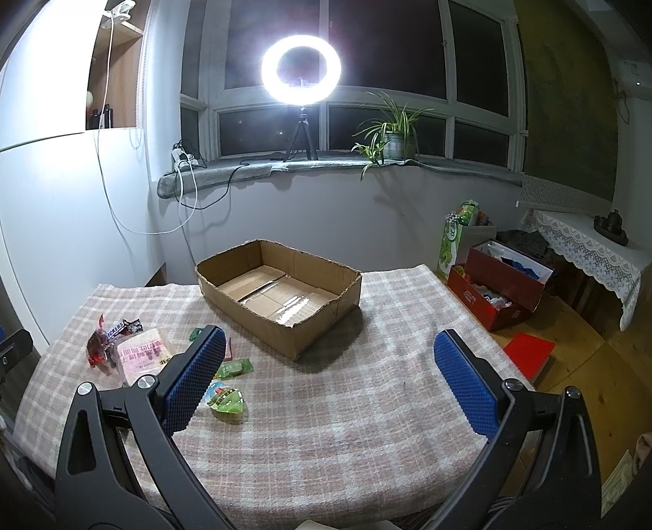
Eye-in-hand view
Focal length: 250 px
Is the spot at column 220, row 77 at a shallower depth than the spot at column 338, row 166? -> No.
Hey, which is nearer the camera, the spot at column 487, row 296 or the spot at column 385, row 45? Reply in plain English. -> Looking at the spot at column 487, row 296 and the spot at column 385, row 45, what sits nearer the lens is the spot at column 487, row 296.
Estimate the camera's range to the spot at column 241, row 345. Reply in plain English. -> As far as I can tell, the spot at column 241, row 345 is 334 millimetres from the camera.
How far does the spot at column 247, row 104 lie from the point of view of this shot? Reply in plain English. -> In camera coordinates, the spot at column 247, row 104 has a depth of 1227 millimetres.
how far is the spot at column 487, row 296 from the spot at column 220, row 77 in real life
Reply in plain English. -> The spot at column 220, row 77 and the spot at column 487, row 296 are 1735 millimetres apart.
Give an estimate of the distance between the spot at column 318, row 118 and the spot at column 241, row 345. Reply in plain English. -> A string stretched from the spot at column 318, row 118 to the spot at column 241, row 345 would measure 1432 millimetres.
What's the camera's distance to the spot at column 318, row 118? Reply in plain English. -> Measured from the camera, the spot at column 318, row 118 is 1350 millimetres away.
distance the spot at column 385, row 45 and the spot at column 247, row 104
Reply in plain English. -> The direct distance between the spot at column 385, row 45 and the spot at column 247, row 104 works out to 979 millimetres.
